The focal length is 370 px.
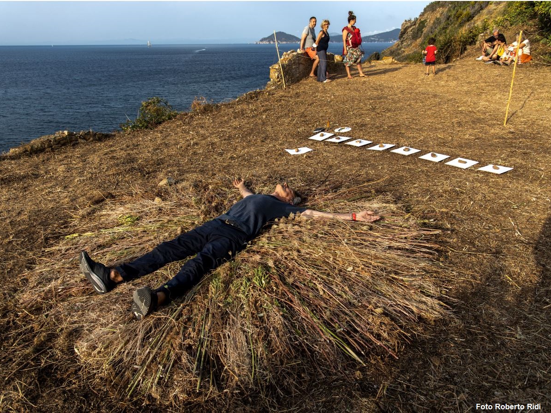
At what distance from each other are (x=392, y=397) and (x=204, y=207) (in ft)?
9.13

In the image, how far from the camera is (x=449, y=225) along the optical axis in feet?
14.4

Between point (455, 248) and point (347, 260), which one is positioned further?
point (455, 248)

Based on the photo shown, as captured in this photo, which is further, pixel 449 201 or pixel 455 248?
pixel 449 201

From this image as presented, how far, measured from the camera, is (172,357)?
2574 millimetres

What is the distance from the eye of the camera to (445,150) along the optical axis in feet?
22.9

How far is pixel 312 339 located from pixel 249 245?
118 centimetres

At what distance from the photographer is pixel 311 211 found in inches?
156

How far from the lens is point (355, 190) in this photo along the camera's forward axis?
501 cm

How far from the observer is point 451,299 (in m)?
3.26

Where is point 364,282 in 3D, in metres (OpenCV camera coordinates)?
(0.76, 0.65, 3.21)

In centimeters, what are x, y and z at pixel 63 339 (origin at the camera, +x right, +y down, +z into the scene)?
(-169, 106, 292)

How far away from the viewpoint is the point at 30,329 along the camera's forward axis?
3082 millimetres

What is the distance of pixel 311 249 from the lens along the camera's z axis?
3.45 meters

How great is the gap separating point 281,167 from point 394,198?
2264 millimetres

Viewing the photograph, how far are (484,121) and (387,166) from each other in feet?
12.2

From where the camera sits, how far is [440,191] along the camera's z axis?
5263 mm

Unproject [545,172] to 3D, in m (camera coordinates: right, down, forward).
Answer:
(4.06, -0.51, 5.74)

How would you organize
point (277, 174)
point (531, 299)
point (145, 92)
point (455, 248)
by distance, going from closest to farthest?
point (531, 299), point (455, 248), point (277, 174), point (145, 92)

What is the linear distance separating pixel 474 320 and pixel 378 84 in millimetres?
11235

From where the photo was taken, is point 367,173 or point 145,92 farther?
point 145,92

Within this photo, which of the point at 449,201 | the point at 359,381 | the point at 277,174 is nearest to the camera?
the point at 359,381

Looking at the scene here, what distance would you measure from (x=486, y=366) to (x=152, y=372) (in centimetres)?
234
